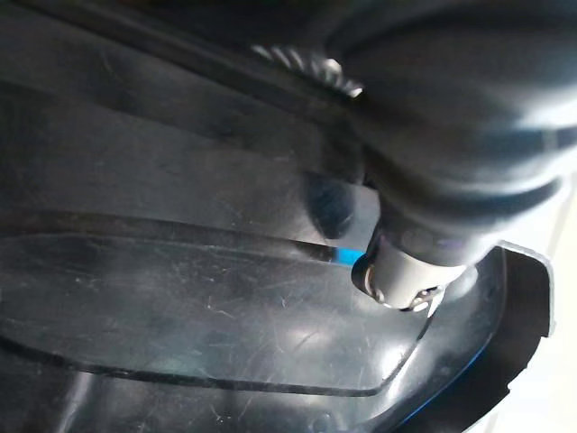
Please compute the straight-line distance between the point at <430, 23> and the point at <372, 55>. Measure in centimetres.
1.0 cm
closer one? the point at <372, 55> / the point at <59, 215>
the point at <372, 55>
By what amount is the point at <68, 388> deeper than the point at <430, 23>, in centimetres?
3.8 cm
Which is further off, the point at <438, 104> or the point at <180, 109>?
the point at <180, 109>
what's the real distance the point at <52, 70> to the point at <68, 388>
Measure in centimetres.
8.2 cm
What's the distance between the point at <59, 215> and the point at <180, 109>, in centimetres?
3.9 cm
